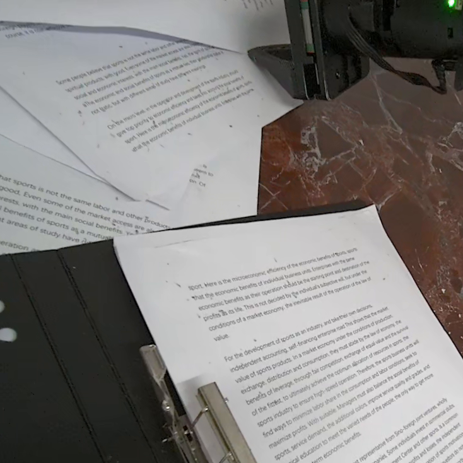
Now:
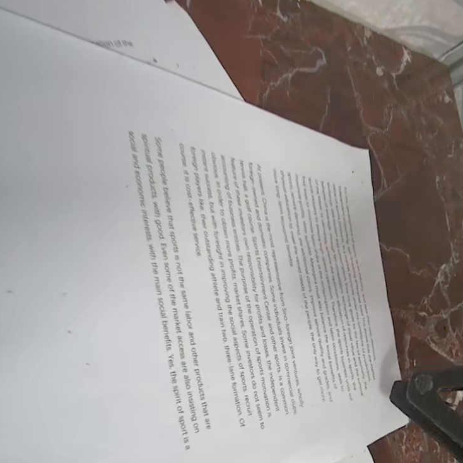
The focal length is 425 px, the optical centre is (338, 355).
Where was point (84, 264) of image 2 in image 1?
[188, 59]
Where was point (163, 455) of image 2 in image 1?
[242, 147]
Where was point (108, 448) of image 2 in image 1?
[209, 133]
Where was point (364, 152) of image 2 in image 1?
hidden
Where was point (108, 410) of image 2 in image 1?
[207, 118]
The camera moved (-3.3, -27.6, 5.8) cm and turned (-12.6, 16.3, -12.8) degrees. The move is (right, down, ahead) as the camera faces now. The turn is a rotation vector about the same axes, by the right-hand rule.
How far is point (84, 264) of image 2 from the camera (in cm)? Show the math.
Match in image 1: (188, 59)
Lens distortion: small, but non-square pixels can throw off triangulation
Depth ~ 18.0 cm
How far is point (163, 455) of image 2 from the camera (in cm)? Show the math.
Match in image 1: (242, 147)
Lens distortion: small, but non-square pixels can throw off triangulation
Depth ~ 19.5 cm
